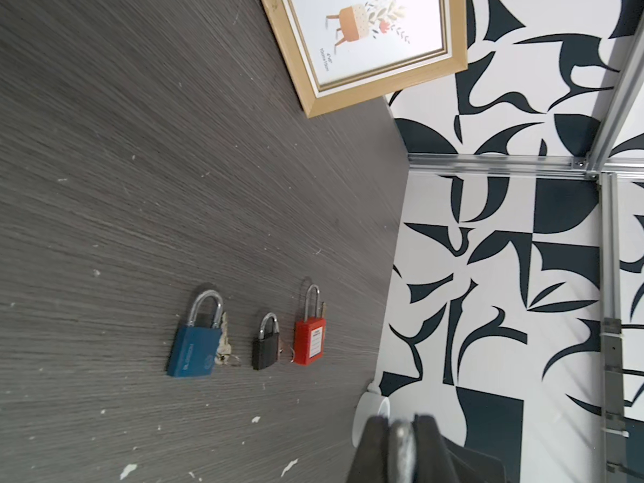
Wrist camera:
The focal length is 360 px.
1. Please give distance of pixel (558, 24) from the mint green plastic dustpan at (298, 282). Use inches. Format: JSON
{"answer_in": null}
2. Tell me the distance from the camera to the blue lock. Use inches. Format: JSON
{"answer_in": 12.0}
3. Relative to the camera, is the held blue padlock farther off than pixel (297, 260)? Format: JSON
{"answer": null}
